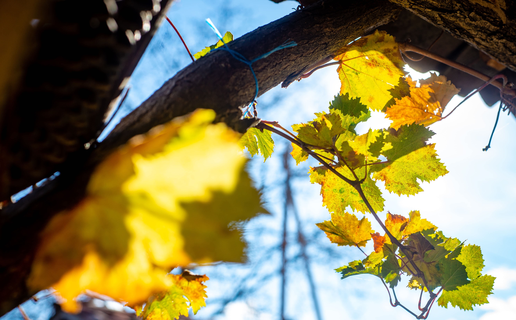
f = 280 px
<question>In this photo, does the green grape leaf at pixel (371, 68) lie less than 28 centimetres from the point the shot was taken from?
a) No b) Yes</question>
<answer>a)</answer>
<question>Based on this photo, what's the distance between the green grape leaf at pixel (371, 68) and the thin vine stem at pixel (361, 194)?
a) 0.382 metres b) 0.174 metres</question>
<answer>b)</answer>
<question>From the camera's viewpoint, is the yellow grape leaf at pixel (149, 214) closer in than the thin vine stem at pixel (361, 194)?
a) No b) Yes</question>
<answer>b)</answer>
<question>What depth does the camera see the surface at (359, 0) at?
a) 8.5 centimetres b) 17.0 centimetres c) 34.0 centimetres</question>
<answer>c)</answer>
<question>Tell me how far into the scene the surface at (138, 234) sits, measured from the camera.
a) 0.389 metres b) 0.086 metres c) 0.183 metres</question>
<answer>c)</answer>
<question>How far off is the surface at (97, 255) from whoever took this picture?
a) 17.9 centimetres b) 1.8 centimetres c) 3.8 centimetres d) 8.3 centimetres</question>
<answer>a)</answer>
